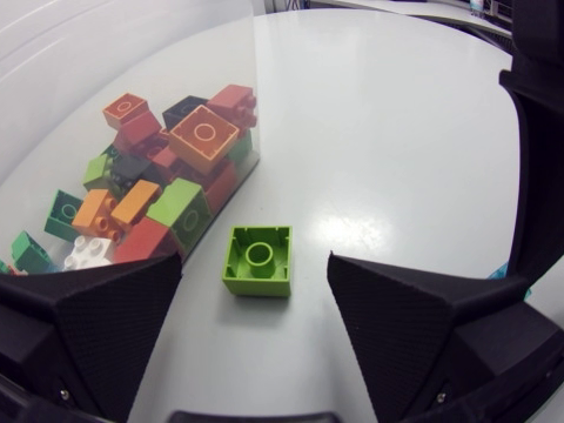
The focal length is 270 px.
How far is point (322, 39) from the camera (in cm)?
42.7
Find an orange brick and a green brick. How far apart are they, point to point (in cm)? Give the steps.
Orange brick: pixel (202, 136), depth ≈ 13.6 cm
Green brick: pixel (257, 257), depth ≈ 13.4 cm
Difference across the image ≈ 6.9 cm
Depth difference = 13.6 − 13.4 = 0.2 cm
Distance = √(difference across the image² + depth difference²) = √(6.9² + 0.2²) = 6.9 cm
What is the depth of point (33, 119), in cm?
5.3
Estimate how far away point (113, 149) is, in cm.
8.7
